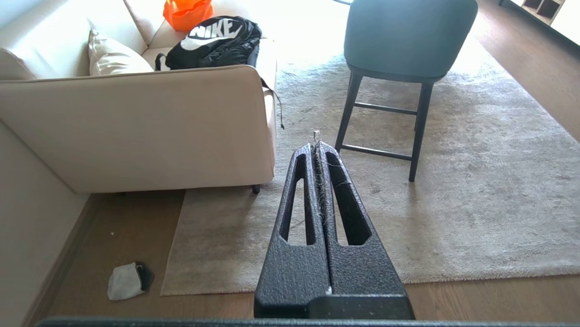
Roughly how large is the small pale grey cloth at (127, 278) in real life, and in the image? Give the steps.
True span ~ 12.5 cm
Edges: (124, 264), (133, 297)
Span in pixels = sqrt((133 - 124)**2 + (297 - 264)**2) = 34 px
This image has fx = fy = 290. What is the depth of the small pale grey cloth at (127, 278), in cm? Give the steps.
Depth = focal length * true span / span in pixels = 290 * 12.5 / 34 = 106.6 cm
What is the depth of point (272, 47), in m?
1.416
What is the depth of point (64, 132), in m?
0.967
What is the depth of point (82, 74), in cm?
105.4
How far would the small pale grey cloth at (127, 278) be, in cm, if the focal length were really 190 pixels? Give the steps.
Depth = focal length * true span / span in pixels = 190 * 12.5 / 34 = 69.9 cm
